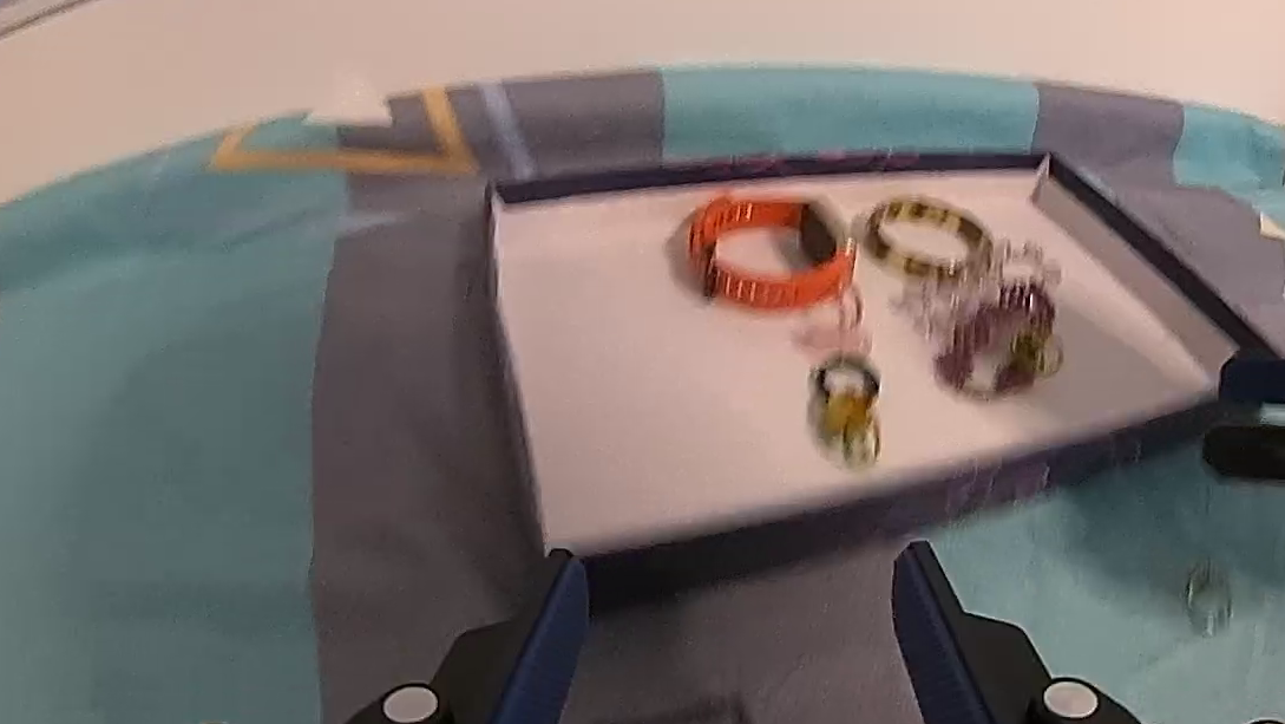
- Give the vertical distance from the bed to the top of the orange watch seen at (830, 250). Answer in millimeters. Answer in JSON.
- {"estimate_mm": 23}
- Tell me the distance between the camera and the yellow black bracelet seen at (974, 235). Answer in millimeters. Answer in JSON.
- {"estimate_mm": 333}
